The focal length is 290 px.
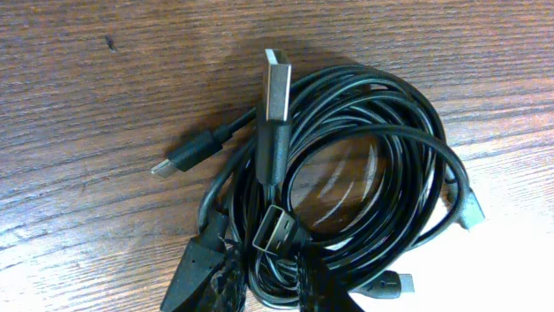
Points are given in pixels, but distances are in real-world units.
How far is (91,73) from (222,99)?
4.0cm

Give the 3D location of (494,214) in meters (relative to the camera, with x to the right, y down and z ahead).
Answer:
(0.123, 0.033, 0.159)

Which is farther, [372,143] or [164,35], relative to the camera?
[372,143]

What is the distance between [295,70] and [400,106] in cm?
4.1

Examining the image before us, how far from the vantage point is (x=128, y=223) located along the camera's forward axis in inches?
3.99

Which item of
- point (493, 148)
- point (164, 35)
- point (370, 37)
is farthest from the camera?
point (493, 148)

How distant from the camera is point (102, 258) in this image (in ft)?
0.34

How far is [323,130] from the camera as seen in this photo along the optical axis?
0.10m

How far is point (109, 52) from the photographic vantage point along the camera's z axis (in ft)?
0.28

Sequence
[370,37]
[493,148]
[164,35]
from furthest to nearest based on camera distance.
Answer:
[493,148], [370,37], [164,35]

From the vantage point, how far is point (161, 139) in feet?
0.32

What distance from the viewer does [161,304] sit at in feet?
0.32

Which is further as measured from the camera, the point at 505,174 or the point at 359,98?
the point at 505,174

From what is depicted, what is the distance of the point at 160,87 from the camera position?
0.09m

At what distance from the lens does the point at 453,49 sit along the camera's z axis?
12.1 cm

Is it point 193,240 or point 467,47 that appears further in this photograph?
point 467,47

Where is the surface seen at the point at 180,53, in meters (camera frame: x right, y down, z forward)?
(-0.031, -0.033, 0.091)

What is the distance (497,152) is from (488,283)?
0.292 ft

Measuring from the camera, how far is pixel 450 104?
5.07 inches

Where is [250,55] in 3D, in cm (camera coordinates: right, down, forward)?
(-0.9, -3.4, 9.8)

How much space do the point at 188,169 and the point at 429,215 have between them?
0.10 metres

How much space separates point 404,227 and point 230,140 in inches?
3.14

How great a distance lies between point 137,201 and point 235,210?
1.36 inches
